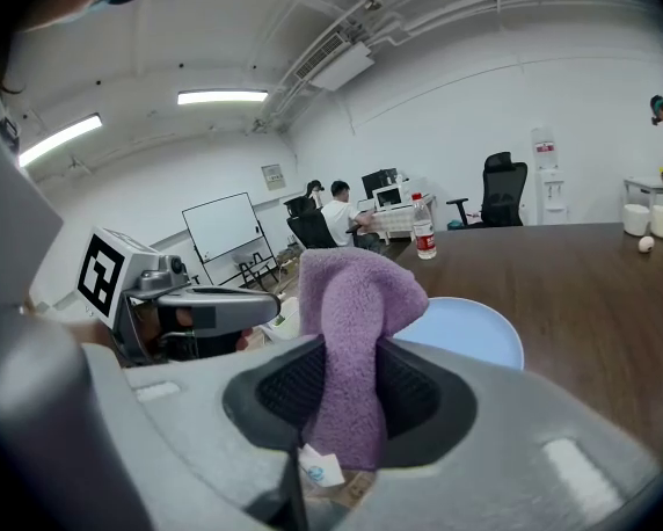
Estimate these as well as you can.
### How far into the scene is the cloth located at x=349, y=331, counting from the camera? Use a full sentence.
The distance between the camera and the cloth located at x=349, y=331 comes out to 9.8cm.

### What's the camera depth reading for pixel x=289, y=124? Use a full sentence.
From the lens, pixel x=289, y=124 is about 357.6cm away.

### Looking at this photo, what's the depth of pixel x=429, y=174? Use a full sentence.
The depth of pixel x=429, y=174 is 221.9cm.

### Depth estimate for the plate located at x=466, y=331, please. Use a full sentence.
Relative to the camera, the plate located at x=466, y=331 sits at a depth of 26.4cm.

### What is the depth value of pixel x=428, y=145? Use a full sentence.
Looking through the camera, pixel x=428, y=145 is about 202.2cm away.

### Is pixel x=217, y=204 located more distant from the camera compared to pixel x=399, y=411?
Yep

